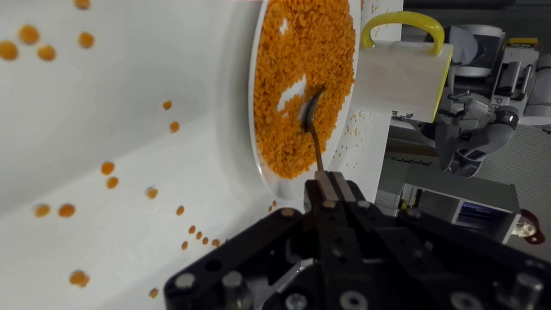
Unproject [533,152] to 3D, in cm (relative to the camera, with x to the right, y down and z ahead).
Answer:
(189.1, -1.4, 212.1)

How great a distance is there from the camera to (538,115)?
1.417 m

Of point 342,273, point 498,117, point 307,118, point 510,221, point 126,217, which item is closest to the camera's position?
point 342,273

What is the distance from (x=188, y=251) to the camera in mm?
154

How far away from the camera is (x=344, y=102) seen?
290 millimetres

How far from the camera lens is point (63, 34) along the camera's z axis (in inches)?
3.25

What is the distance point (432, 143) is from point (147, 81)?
5.537ft

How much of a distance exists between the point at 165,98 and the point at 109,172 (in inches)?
1.38

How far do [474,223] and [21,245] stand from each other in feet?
8.880

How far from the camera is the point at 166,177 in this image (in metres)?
0.129

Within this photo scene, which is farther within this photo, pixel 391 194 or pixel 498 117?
pixel 391 194

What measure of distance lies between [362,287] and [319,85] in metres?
0.181

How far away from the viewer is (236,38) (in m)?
0.147

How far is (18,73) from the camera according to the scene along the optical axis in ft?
0.249

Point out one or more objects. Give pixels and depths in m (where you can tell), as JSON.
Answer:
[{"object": "shallow white container", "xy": [252, 99], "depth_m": 0.150}, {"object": "thin metal spoon", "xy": [316, 144]}]

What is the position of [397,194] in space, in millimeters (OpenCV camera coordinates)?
(933, 293, 2167)

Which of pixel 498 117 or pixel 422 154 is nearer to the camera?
pixel 498 117

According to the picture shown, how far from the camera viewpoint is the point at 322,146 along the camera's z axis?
0.886ft
